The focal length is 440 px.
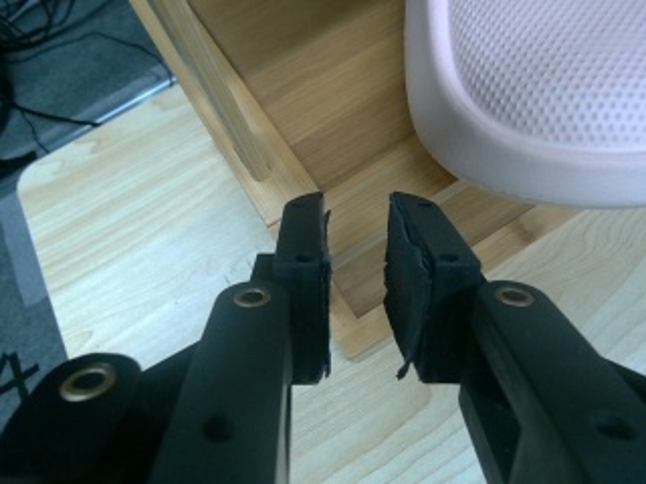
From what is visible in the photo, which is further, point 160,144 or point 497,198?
point 160,144

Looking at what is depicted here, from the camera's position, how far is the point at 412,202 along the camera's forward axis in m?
0.112

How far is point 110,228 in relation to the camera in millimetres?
361

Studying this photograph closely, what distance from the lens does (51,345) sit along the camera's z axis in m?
1.064

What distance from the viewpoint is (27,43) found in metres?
1.390

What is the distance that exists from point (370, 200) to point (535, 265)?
0.217 m

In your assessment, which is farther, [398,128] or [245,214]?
[245,214]

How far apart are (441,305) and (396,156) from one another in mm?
72

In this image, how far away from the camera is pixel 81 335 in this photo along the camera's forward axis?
330mm

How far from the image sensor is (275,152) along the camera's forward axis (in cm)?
14.6

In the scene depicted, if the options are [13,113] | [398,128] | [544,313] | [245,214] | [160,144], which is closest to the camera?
[544,313]

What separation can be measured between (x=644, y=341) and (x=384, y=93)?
25.3 cm

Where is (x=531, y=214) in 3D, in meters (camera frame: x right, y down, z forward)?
(0.151, -0.020, 0.315)

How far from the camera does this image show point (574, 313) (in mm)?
292

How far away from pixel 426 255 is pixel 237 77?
109mm

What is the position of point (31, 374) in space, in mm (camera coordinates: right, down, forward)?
(-698, 317, 1047)

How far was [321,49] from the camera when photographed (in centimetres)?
16.6
